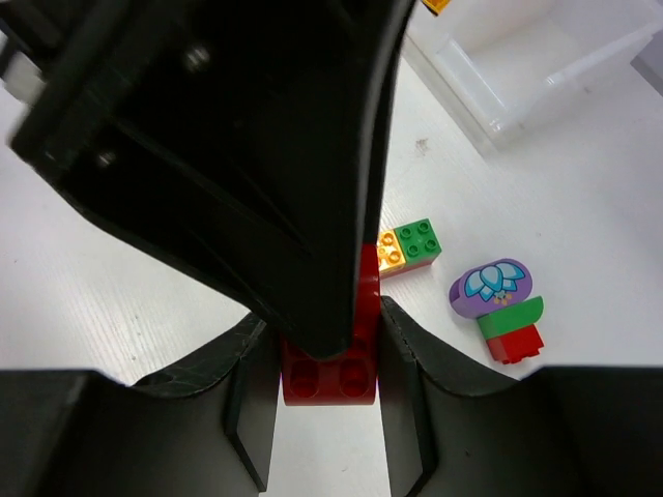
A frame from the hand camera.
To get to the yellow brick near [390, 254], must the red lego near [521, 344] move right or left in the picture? left
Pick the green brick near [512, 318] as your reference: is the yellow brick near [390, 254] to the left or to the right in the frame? left
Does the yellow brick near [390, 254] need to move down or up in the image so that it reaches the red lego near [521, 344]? down
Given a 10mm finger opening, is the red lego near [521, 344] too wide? yes
